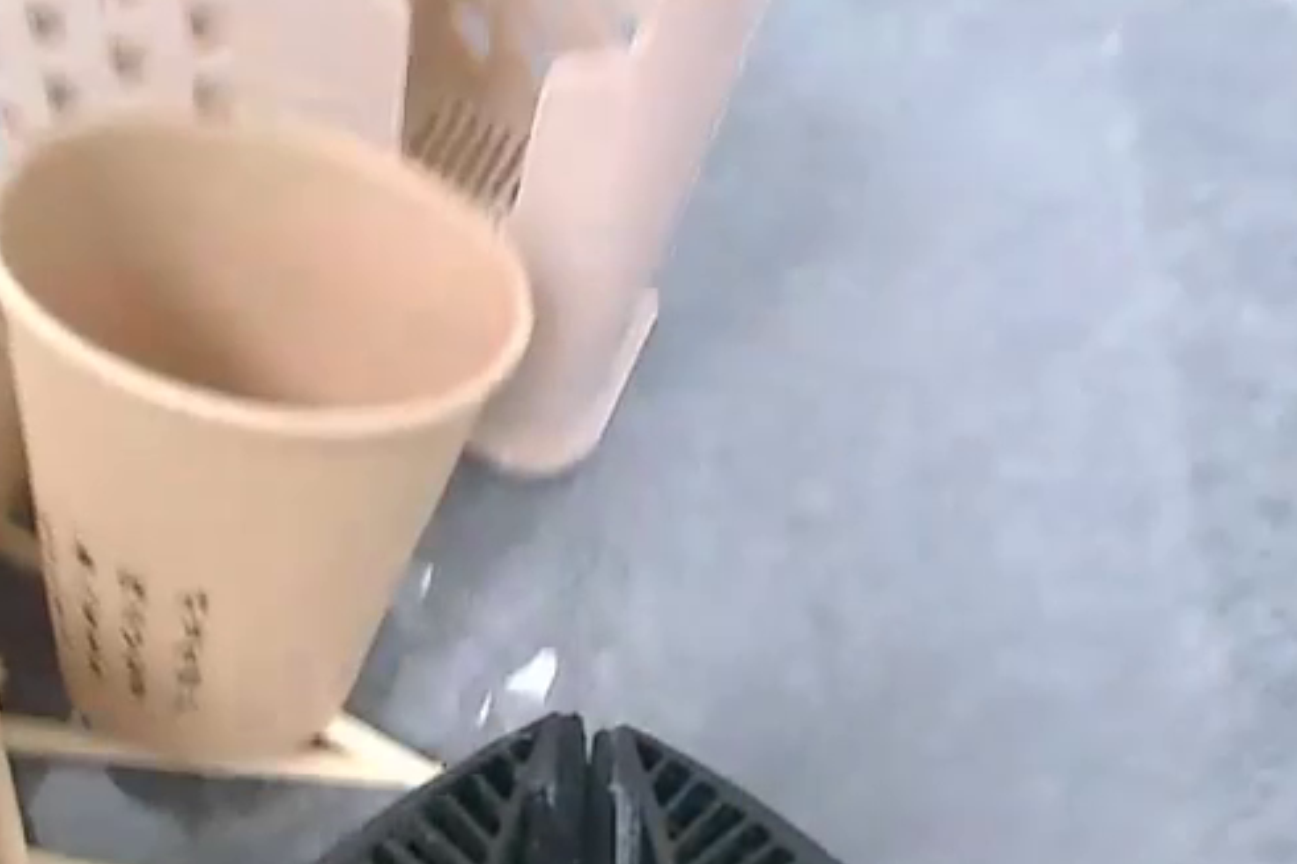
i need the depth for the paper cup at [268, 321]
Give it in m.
Approx. 0.215 meters
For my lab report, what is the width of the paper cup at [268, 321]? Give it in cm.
Approx. 6.9 centimeters
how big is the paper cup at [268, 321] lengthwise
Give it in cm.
Approx. 10.1 centimeters
